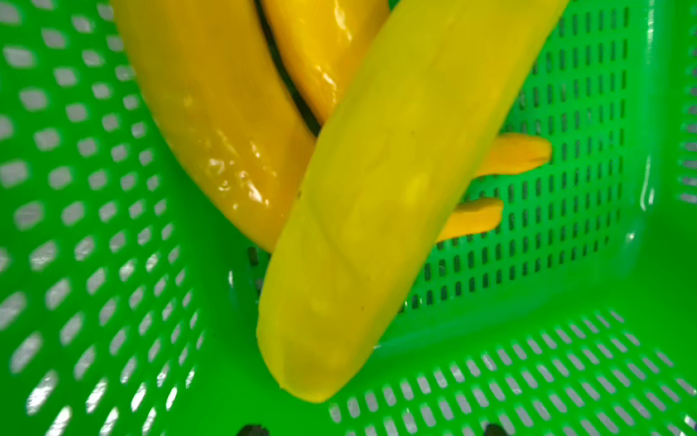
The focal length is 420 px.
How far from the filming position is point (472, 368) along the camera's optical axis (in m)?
0.176

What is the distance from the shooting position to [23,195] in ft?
0.278

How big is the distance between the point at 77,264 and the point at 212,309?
0.059m

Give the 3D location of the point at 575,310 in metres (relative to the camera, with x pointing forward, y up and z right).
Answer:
(0.191, -0.039, 0.106)

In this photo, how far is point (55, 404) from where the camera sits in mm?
89

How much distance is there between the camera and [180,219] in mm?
137

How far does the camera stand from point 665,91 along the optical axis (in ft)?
0.591

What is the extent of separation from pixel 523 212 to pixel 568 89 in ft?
0.168

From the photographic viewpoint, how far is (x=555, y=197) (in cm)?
18.3

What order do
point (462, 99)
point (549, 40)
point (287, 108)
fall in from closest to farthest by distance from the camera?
point (462, 99) → point (287, 108) → point (549, 40)

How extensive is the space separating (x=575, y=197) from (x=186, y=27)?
169mm

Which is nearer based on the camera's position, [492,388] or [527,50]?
[527,50]

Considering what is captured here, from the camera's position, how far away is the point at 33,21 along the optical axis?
0.091 m

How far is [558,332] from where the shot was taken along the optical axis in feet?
0.603

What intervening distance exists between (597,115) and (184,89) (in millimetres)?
165

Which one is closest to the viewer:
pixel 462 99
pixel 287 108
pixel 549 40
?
pixel 462 99

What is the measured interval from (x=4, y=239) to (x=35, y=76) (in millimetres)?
32

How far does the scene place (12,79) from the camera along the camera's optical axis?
0.277 feet

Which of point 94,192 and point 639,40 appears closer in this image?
point 94,192

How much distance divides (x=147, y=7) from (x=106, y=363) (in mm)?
79

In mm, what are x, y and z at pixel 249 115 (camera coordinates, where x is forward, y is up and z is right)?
(114, 26, -26)

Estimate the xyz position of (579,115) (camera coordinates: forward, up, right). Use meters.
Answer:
(0.176, 0.041, 0.100)
